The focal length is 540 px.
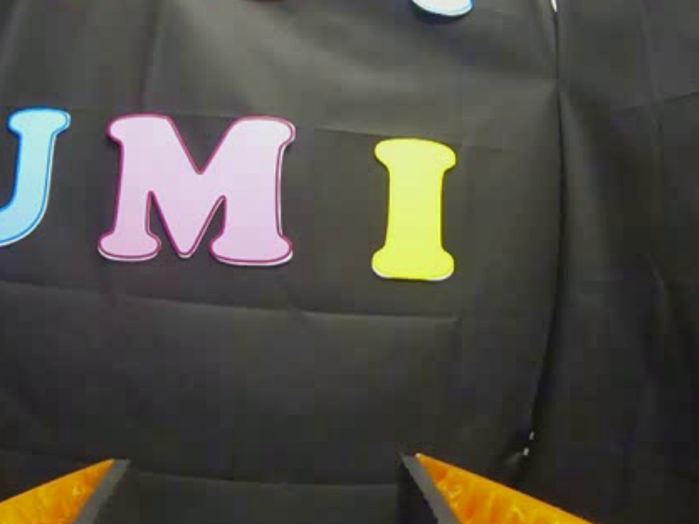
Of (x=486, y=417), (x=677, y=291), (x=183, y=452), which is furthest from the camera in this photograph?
(x=486, y=417)

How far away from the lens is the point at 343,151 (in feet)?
3.51

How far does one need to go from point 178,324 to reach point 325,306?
0.942 feet

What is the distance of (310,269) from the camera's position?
1.05 metres

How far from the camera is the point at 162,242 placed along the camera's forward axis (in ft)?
3.27

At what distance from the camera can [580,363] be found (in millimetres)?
1098

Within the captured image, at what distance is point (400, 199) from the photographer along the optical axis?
109.1 cm

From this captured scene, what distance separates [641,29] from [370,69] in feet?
2.09

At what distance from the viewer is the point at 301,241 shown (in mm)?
1050

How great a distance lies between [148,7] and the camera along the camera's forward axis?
3.245 ft

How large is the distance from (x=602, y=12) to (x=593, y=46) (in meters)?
0.10

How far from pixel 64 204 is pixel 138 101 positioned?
28.3cm

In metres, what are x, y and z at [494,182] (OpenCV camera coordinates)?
(0.319, -0.193, 1.139)

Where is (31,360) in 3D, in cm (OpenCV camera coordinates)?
(-63.4, 24.4, 94.5)

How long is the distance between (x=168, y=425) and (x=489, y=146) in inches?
37.54

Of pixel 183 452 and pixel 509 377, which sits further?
pixel 509 377

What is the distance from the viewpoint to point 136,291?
0.99m

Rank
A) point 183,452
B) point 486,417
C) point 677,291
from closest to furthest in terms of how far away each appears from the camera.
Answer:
point 677,291 → point 183,452 → point 486,417

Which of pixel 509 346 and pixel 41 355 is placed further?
pixel 509 346

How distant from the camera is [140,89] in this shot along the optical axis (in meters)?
0.99

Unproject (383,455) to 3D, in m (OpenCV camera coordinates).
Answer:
(0.084, 0.475, 1.089)

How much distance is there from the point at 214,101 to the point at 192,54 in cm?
13.3
